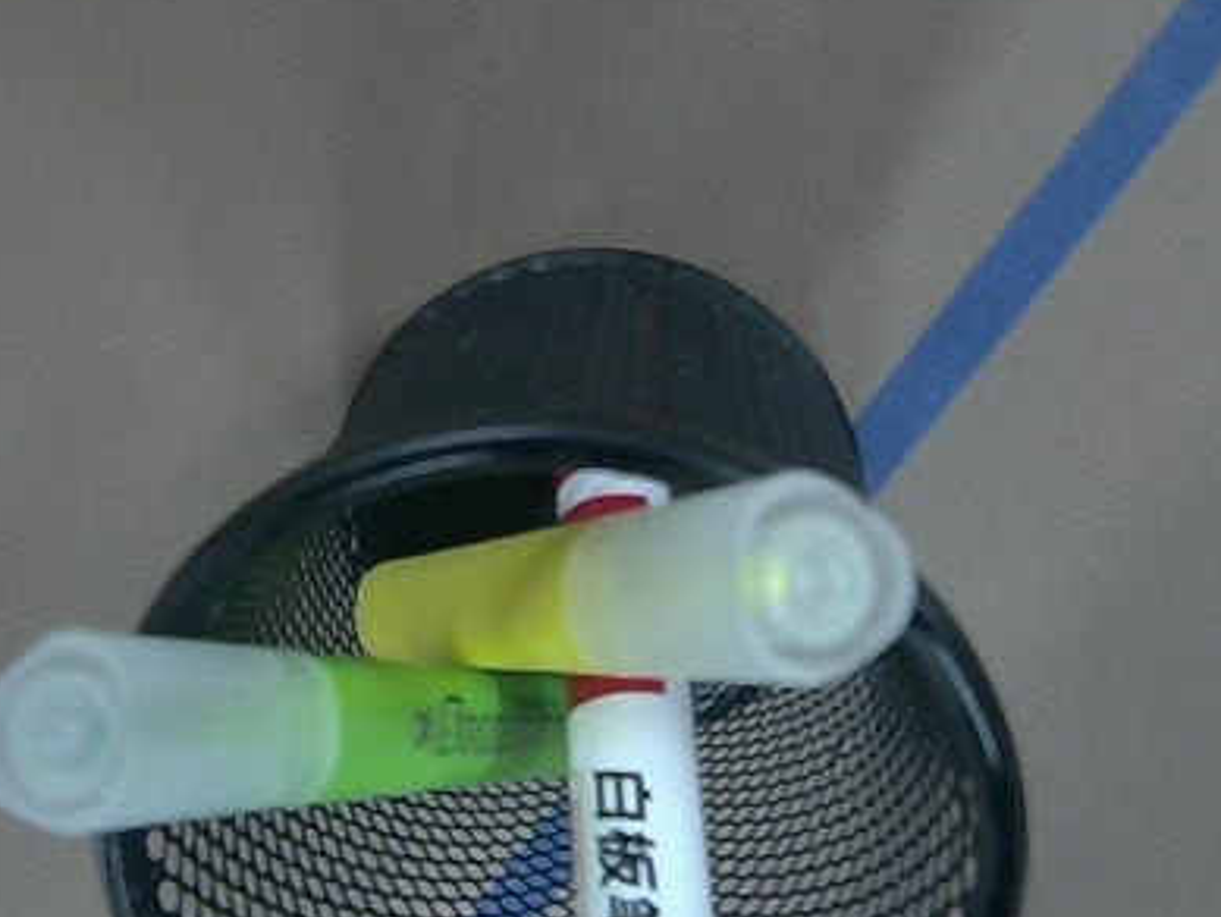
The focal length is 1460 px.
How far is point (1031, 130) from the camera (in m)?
0.204
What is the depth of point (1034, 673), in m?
0.232
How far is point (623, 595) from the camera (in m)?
0.129
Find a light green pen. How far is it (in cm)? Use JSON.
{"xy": [111, 730], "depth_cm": 11.5}
